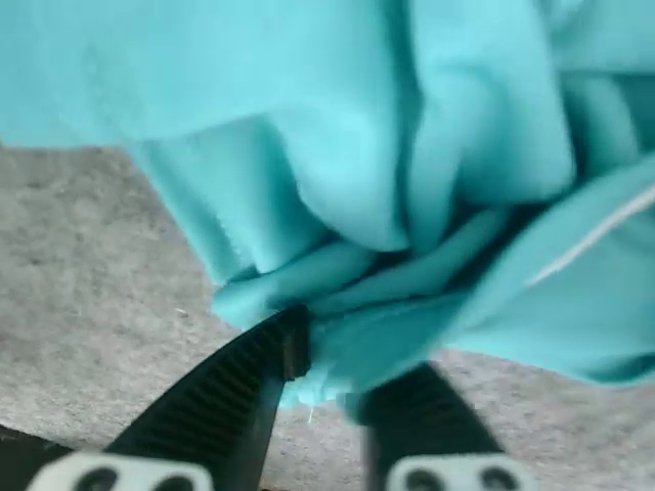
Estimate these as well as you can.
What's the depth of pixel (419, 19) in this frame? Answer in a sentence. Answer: Pixel (419, 19) appears at a camera distance of 6.2 cm.
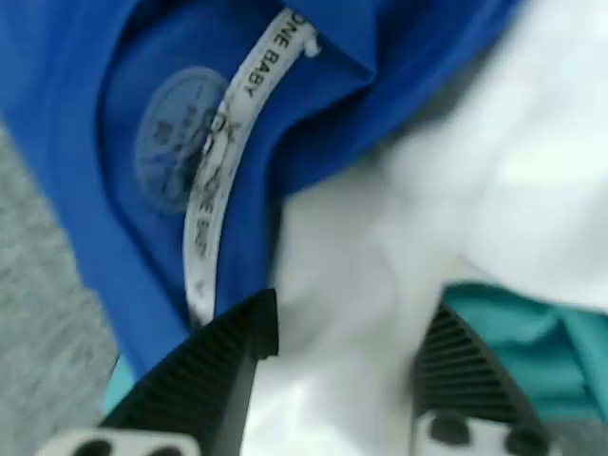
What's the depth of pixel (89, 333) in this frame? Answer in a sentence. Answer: Pixel (89, 333) appears at a camera distance of 18.9 cm.
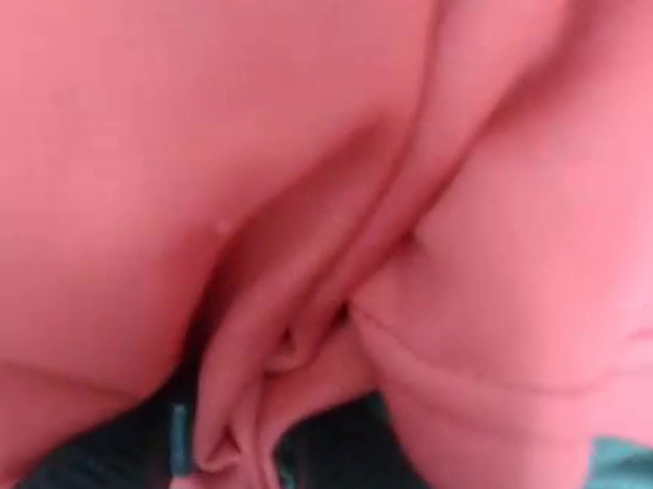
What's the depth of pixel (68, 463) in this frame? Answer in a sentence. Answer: Pixel (68, 463) appears at a camera distance of 9.7 cm.
